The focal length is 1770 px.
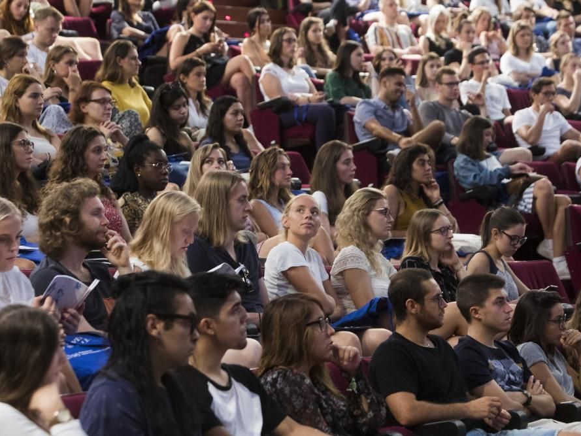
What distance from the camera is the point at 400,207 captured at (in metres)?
8.39

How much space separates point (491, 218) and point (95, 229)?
9.53 feet

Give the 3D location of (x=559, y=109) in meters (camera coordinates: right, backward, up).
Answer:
(2.00, -13.12, 0.80)

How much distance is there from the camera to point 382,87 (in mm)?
10363

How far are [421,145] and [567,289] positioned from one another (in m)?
1.40

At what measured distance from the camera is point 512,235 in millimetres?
7416

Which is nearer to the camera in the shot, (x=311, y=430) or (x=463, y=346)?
(x=311, y=430)

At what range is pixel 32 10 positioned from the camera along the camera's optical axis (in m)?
10.2

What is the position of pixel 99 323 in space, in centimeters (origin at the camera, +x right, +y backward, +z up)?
(-55, -505, -30)

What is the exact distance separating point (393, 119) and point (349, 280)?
13.0 feet

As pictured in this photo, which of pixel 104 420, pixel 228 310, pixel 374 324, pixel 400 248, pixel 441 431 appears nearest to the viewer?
pixel 104 420

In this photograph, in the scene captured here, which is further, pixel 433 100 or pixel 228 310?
pixel 433 100

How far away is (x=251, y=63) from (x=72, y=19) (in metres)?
1.39

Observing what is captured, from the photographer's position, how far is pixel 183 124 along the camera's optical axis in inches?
335

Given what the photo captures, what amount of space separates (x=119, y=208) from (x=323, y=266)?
773 millimetres

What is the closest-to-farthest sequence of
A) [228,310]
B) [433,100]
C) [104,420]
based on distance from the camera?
[104,420], [228,310], [433,100]

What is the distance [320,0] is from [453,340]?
9122 millimetres

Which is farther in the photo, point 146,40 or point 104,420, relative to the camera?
point 146,40

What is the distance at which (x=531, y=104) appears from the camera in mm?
13096

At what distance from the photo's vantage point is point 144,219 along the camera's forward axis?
551 centimetres

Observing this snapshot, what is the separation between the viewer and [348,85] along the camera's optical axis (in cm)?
1119

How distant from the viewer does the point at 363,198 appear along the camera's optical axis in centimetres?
684

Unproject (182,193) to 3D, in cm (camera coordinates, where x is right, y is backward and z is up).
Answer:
(-34, -552, 8)
